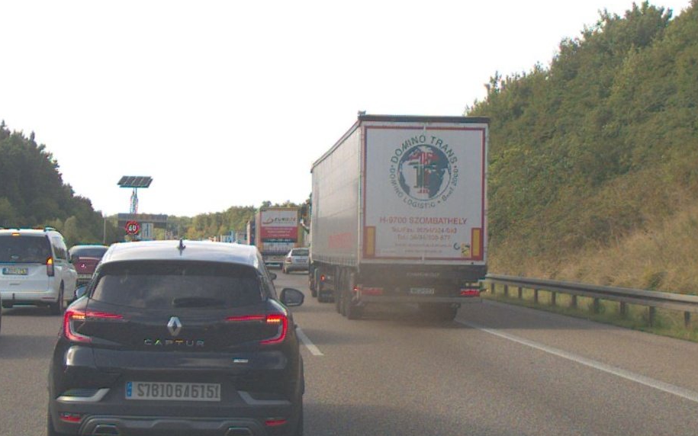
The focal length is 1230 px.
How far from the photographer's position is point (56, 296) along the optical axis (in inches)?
1026

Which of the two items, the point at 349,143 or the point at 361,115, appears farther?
the point at 349,143

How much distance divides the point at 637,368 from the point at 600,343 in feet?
14.1

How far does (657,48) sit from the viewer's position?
231ft

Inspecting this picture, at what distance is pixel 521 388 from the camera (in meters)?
14.0

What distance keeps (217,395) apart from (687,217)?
35.4m

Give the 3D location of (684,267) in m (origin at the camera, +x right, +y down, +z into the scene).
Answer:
(9.29, 1.33, 35.02)

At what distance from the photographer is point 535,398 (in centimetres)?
1316

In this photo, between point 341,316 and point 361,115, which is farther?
point 341,316

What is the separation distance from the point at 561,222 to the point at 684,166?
477cm

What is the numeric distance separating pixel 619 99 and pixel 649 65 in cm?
616

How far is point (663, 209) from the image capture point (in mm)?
43380

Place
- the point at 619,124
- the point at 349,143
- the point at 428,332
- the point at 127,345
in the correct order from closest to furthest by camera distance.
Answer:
the point at 127,345 < the point at 428,332 < the point at 349,143 < the point at 619,124

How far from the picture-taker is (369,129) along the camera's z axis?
949 inches

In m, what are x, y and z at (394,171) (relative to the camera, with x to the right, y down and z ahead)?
(0.87, -0.87, 24.16)

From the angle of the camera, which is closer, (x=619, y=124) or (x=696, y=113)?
(x=696, y=113)

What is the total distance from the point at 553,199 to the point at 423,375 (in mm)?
46188

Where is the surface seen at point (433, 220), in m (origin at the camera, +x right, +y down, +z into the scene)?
(1.64, 0.05, 24.20)

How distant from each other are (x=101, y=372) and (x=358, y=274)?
18060 millimetres

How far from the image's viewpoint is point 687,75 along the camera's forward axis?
2317 inches

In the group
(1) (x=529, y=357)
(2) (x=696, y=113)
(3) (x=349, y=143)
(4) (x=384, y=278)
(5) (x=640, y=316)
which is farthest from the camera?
(2) (x=696, y=113)

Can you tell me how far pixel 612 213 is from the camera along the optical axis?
4527cm

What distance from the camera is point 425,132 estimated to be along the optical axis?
24224 millimetres
